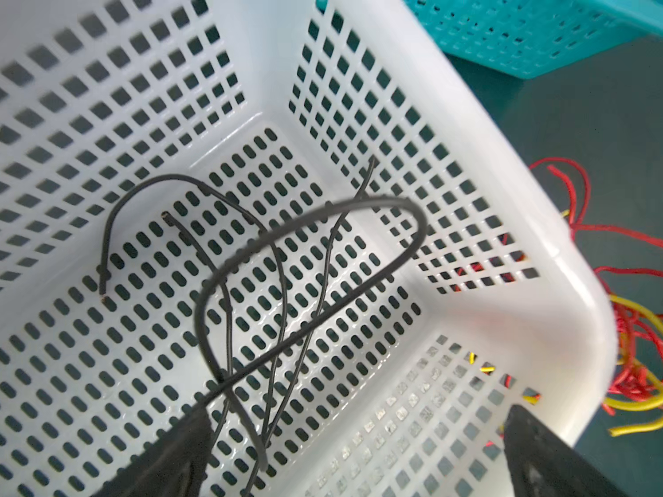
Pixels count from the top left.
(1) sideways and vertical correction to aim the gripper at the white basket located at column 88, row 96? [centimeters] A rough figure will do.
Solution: Needs 12 cm left and 9 cm up to point at the white basket located at column 88, row 96.
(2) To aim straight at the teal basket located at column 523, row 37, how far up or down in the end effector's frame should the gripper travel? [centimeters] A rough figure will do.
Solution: 12 cm up relative to the gripper axis.
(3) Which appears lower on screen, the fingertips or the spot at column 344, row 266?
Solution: In the picture, the fingertips appear lower than the spot at column 344, row 266.
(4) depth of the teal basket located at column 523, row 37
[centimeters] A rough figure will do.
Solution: It's about 21 cm away.
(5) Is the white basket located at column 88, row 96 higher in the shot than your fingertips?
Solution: Yes.
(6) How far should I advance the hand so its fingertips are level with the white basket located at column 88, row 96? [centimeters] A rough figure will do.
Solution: 8 cm forward.
